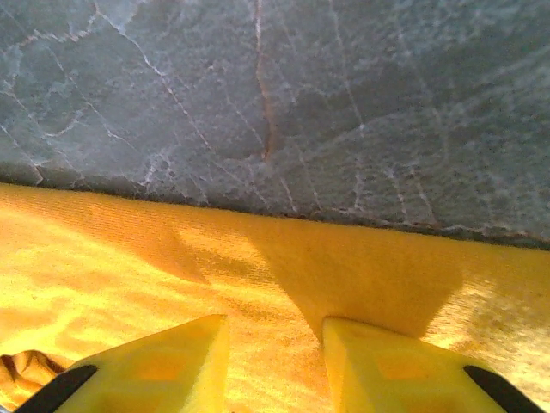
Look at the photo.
Prompt: from the fingertips, is the brightly lit orange t-shirt at pixel column 128, row 259 under 2.2 centimetres away
(yes/no)
Response: No

